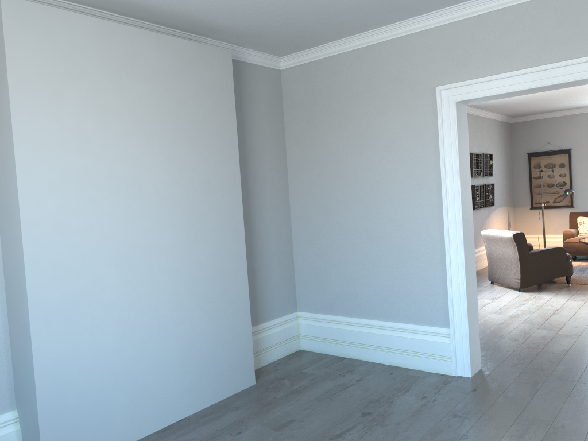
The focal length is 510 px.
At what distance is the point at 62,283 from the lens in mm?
2845

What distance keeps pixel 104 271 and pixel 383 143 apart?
2373mm

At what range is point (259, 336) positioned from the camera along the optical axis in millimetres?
4425

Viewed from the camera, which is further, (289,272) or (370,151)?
(289,272)

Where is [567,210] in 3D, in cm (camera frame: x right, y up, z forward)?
(529, 13, 985)

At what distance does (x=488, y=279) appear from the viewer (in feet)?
24.2

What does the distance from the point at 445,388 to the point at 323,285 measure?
4.69 ft

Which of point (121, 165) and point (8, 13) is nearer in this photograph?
point (8, 13)

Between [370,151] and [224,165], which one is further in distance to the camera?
[370,151]

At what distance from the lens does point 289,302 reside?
480 cm

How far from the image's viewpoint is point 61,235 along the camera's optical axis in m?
2.85

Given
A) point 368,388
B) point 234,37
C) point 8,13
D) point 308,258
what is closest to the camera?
point 8,13

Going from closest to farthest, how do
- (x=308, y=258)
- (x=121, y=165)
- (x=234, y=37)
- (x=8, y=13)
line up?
(x=8, y=13)
(x=121, y=165)
(x=234, y=37)
(x=308, y=258)

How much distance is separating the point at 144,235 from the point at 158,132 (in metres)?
0.69

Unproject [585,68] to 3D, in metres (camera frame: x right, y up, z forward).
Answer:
(1.84, 0.94, 3.21)

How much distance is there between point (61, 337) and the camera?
2832 mm

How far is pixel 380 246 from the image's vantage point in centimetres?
426

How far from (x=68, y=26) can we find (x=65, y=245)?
125cm

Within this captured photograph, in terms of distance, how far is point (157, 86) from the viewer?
3377 mm

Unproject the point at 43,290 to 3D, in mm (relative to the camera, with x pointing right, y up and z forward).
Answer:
(-1357, -397, 2764)

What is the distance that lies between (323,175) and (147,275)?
1.93m

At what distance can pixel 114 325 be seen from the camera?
3084 mm

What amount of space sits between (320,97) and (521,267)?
12.6ft
